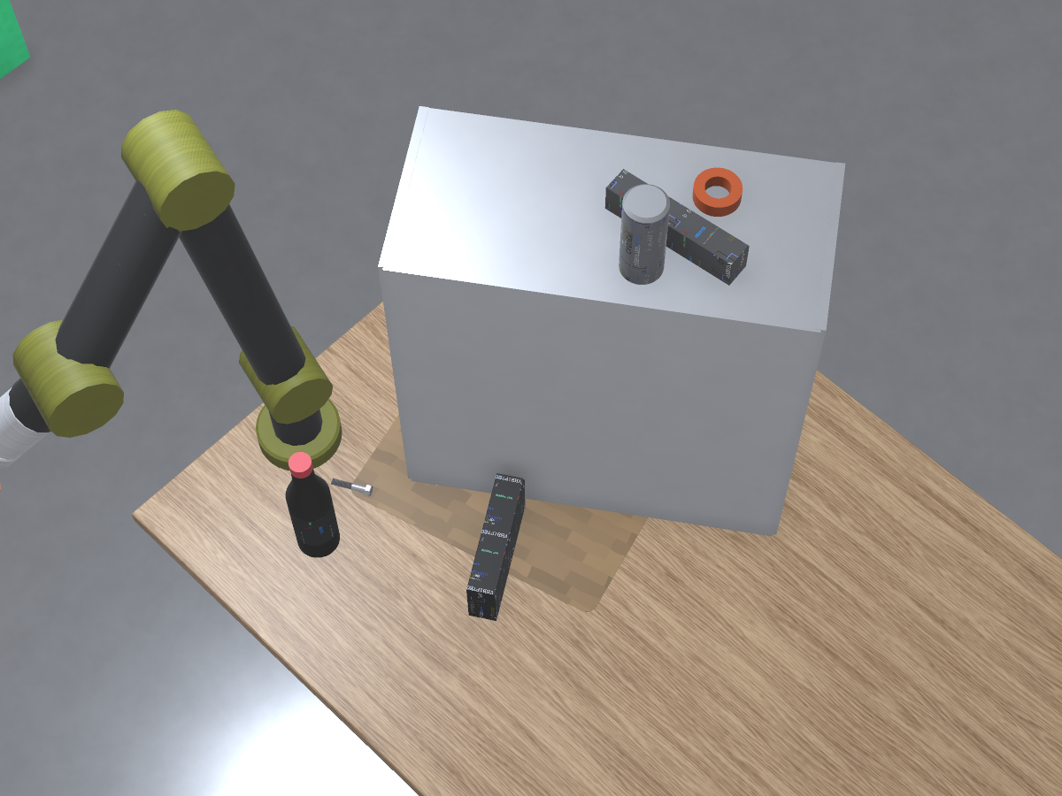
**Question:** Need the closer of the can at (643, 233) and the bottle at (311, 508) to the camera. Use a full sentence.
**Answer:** In the depth comparison of the can at (643, 233) and the bottle at (311, 508), the closer one is the can.

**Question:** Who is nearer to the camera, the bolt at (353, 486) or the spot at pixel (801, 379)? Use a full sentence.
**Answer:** Weighing the bolt at (353, 486) against the spot at pixel (801, 379) for camera distance, the nearer is the spot at pixel (801, 379).

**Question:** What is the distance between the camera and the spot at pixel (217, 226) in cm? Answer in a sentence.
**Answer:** The distance from the camera to the spot at pixel (217, 226) comes out to 218 cm.

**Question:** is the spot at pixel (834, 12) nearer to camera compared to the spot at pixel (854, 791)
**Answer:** No.

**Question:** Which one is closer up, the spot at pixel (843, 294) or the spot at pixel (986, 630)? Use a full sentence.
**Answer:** Looking at the spot at pixel (843, 294) and the spot at pixel (986, 630), what sits nearer the lens is the spot at pixel (986, 630).

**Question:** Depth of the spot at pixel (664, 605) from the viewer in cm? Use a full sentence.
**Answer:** Measured from the camera, the spot at pixel (664, 605) is 260 cm away.

